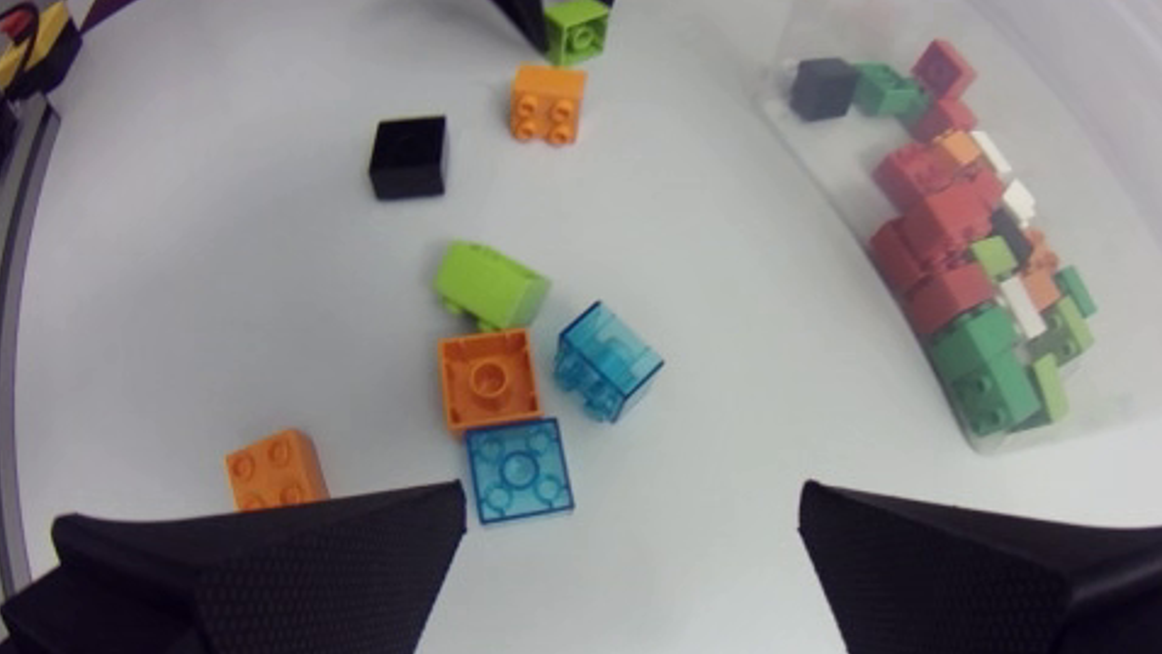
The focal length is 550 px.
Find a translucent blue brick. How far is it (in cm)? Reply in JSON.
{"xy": [604, 361], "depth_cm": 17.9}
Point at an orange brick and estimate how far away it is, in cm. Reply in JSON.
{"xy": [484, 361], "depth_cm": 18.2}
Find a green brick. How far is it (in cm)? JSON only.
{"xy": [577, 18], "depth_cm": 24.7}
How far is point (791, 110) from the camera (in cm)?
26.0
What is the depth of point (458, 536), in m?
0.10
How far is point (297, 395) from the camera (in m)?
0.18
